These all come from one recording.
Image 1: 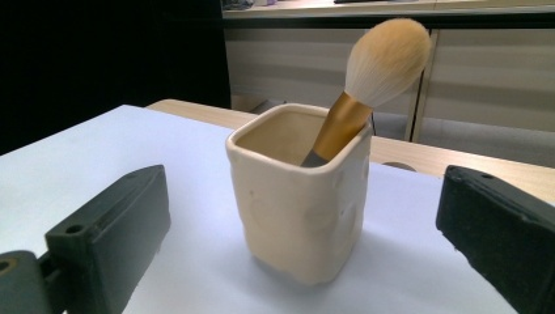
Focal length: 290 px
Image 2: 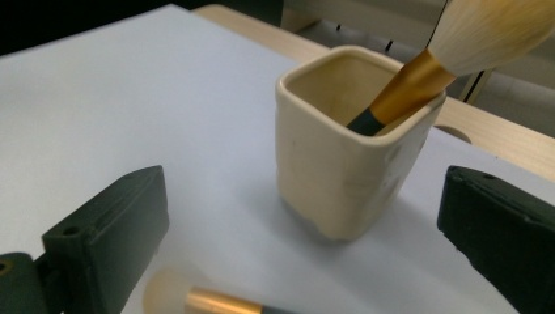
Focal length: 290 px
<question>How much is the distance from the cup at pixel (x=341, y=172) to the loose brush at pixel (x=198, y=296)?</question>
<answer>The segment joining the cup at pixel (x=341, y=172) and the loose brush at pixel (x=198, y=296) has a length of 11.5 cm.</answer>
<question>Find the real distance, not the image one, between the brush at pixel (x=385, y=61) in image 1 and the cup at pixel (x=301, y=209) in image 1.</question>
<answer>The estimated distance from the cup at pixel (x=301, y=209) in image 1 to the brush at pixel (x=385, y=61) in image 1 is 9.5 cm.</answer>
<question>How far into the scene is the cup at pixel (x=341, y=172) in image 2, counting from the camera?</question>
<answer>The camera is separated from the cup at pixel (x=341, y=172) in image 2 by 15.7 cm.</answer>
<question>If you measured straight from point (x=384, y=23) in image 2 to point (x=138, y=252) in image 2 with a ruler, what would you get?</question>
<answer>The actual distance between point (x=384, y=23) in image 2 and point (x=138, y=252) in image 2 is close to 153.8 cm.</answer>
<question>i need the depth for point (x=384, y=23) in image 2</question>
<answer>The distance between the lens and point (x=384, y=23) in image 2 is 134.6 cm.</answer>
